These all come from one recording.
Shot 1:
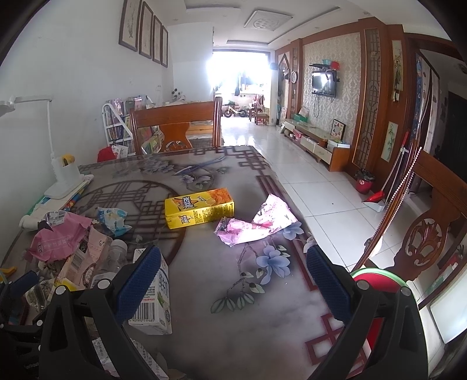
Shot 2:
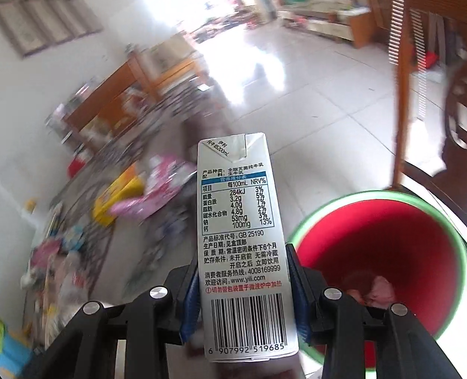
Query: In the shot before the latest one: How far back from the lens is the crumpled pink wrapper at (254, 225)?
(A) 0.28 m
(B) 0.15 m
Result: (A) 0.28 m
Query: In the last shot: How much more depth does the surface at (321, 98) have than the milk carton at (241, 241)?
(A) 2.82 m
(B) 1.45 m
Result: (B) 1.45 m
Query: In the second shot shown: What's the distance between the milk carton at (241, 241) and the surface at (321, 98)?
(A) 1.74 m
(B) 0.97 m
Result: (A) 1.74 m
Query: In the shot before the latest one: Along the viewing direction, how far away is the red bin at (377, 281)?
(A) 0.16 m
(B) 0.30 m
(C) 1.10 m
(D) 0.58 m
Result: (B) 0.30 m
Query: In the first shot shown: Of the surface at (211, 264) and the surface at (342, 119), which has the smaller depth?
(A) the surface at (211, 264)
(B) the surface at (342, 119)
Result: (A) the surface at (211, 264)
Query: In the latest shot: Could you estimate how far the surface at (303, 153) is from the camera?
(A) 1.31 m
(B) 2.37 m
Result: (A) 1.31 m
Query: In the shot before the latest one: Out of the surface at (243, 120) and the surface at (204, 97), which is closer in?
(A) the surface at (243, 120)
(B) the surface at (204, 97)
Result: (B) the surface at (204, 97)
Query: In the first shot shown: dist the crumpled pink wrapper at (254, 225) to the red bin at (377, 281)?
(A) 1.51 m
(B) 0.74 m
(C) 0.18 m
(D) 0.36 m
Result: (D) 0.36 m
